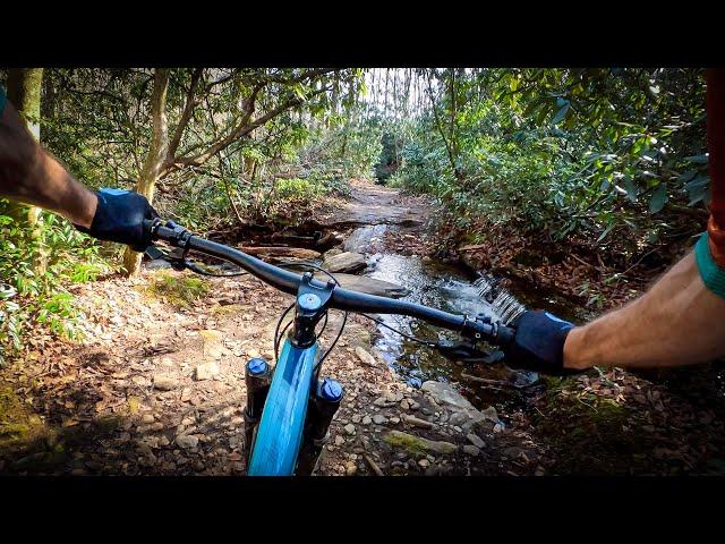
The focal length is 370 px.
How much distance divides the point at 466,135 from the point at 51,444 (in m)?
10.1

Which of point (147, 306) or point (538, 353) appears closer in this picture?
point (538, 353)

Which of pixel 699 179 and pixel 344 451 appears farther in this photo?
pixel 344 451

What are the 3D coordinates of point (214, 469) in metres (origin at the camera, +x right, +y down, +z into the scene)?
(-1.03, 1.38, 2.56)

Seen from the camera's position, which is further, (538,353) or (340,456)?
(340,456)

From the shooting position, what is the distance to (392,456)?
2779 millimetres

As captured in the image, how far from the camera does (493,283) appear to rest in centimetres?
657

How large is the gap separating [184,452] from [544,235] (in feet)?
20.4

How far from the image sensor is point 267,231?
31.4ft

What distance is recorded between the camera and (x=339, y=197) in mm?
16234

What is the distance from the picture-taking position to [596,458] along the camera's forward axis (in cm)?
265

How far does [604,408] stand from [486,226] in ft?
17.5

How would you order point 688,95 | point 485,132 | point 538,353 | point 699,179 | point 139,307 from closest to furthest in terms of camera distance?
1. point 538,353
2. point 699,179
3. point 688,95
4. point 139,307
5. point 485,132

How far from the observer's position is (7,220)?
3166 millimetres

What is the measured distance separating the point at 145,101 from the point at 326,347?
505cm

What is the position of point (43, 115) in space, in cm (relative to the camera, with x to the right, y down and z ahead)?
(-450, -221, 518)

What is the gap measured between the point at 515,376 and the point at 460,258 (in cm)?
426

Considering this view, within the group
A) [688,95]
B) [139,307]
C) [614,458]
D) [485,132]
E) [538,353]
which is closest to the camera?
[538,353]

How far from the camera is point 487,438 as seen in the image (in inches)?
120

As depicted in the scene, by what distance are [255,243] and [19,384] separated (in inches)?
246

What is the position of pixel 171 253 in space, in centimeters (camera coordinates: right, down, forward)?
(-77, -8, 148)

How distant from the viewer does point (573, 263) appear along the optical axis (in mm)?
5730

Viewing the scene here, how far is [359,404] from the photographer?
131 inches
